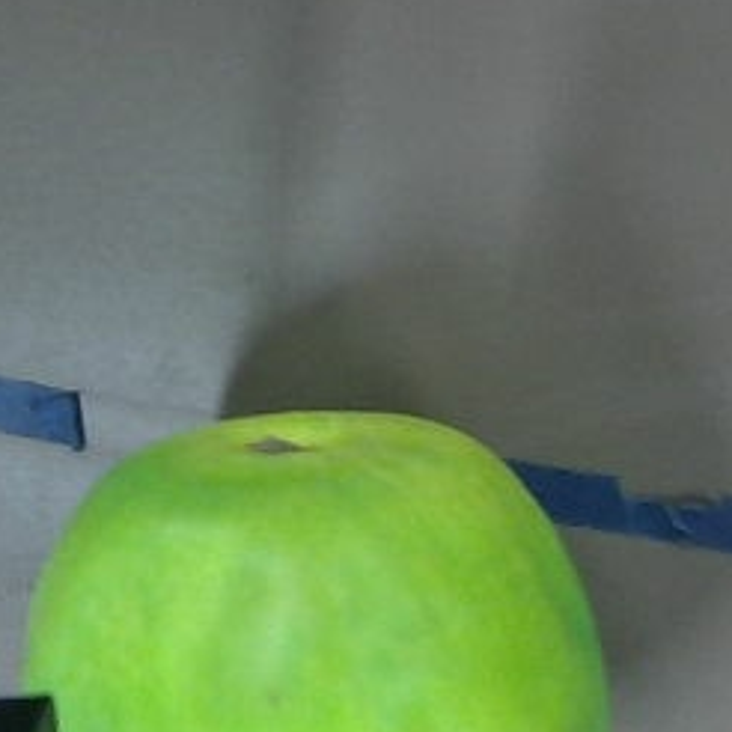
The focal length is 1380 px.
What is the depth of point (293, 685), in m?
0.171
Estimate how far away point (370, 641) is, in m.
0.173
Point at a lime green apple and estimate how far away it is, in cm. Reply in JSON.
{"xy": [313, 650], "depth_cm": 17.2}
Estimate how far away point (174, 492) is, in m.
0.189
